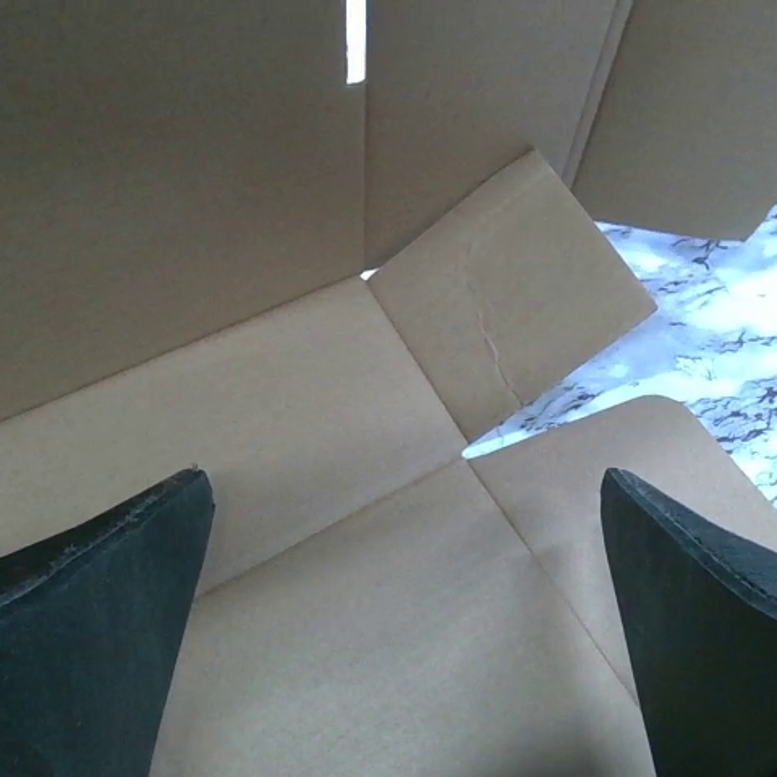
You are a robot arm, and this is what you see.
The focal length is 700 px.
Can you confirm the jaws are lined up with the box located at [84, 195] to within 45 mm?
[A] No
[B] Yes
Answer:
A
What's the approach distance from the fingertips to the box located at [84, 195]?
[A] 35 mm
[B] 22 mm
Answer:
B
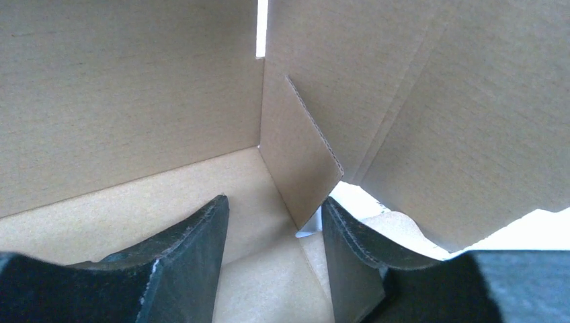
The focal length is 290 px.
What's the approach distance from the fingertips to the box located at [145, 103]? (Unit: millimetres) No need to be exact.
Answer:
10 mm
